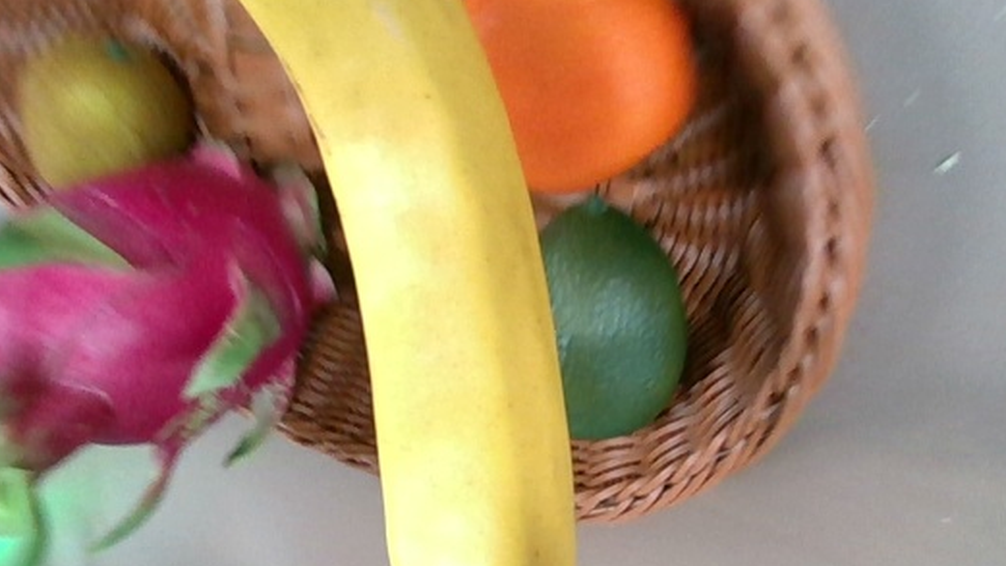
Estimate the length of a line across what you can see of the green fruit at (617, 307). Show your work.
Physical size ≈ 7.7 cm
Edge pixels: (601, 202), (636, 429)
Size in the image = √((636 - 601)² + (429 - 202)²) = 230 px
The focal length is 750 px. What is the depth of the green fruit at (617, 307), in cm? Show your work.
Depth = focal length · physical size / size in the image = 750 · 7.7 / 230 = 25.1 cm
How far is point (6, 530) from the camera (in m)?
0.219
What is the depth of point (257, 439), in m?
0.305
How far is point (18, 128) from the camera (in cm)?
27.9
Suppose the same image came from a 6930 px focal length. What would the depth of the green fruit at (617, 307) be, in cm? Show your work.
Depth = focal length · physical size / size in the image = 6930 · 7.7 / 230 = 232.0 cm
